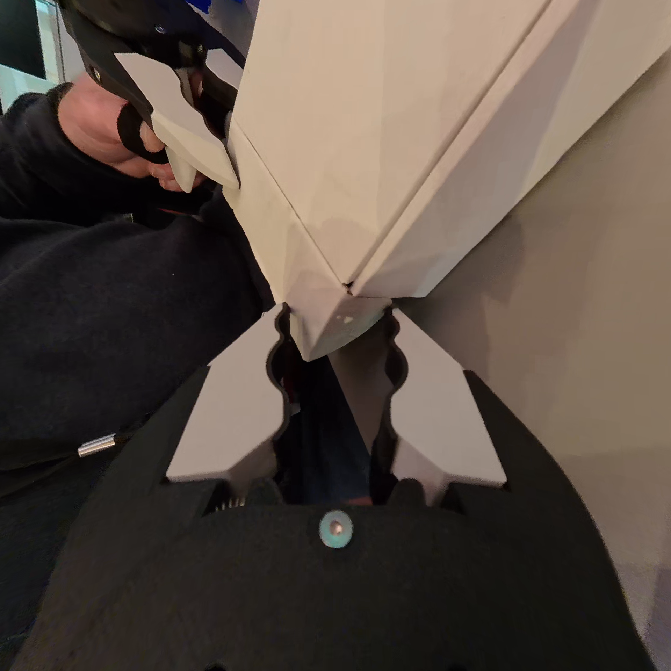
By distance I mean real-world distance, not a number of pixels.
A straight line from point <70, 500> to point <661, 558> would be 28.0 cm long.
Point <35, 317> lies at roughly 19.0 cm from the camera.
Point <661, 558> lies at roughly 9.2 cm from the camera.
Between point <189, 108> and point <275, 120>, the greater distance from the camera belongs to point <189, 108>.
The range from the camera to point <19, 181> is 26.9 cm.
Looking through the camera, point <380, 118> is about 9.0 cm away.
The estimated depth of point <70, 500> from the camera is 17.1 cm.
